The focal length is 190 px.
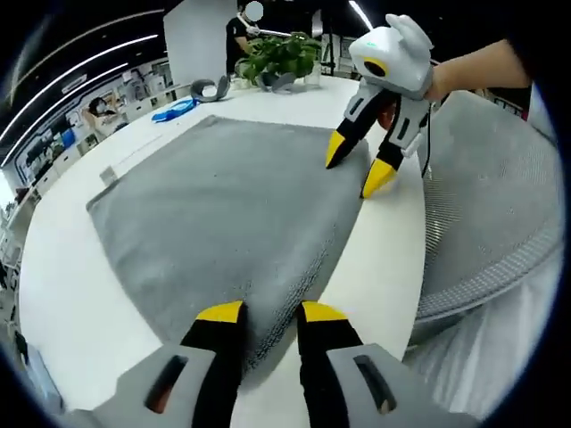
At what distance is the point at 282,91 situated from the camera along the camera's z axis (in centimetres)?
63.7

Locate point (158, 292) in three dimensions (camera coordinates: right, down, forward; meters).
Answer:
(-0.101, 0.063, 0.127)

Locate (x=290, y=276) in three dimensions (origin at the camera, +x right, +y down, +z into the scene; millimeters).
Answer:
(9, 45, 137)

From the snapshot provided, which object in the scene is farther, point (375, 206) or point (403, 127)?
point (375, 206)

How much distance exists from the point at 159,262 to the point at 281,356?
0.430 feet

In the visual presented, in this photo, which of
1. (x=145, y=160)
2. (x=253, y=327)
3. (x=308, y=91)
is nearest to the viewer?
(x=253, y=327)

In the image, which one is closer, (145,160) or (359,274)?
(359,274)

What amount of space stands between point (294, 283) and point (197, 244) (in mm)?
93

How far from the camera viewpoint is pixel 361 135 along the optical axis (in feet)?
0.71

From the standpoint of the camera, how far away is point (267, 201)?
0.641ft

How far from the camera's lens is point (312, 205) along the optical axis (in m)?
0.19

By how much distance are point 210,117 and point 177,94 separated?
3493 mm

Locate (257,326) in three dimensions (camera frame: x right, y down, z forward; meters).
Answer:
(-0.014, 0.074, 0.112)

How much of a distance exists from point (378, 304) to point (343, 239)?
0.214ft

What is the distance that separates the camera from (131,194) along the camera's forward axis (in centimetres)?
22.4

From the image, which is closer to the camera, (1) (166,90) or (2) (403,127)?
(2) (403,127)

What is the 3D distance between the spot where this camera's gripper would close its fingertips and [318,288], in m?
0.03

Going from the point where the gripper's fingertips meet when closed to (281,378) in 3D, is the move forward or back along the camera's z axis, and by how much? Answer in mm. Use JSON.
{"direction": "back", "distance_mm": 38}

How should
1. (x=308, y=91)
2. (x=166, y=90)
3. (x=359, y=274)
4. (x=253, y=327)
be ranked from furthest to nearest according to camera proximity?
(x=166, y=90)
(x=308, y=91)
(x=359, y=274)
(x=253, y=327)

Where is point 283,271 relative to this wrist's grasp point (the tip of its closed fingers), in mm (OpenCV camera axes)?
(6, -8, 17)

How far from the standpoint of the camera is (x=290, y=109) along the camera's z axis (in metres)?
0.44

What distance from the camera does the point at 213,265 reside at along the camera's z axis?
0.478ft

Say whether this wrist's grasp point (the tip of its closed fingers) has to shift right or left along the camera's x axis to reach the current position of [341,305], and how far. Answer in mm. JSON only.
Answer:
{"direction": "right", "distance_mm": 48}

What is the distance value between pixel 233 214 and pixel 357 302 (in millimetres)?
137

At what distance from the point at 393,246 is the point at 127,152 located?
589 millimetres

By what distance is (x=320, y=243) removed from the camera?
6.17 inches

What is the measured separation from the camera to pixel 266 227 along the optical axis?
0.17 meters
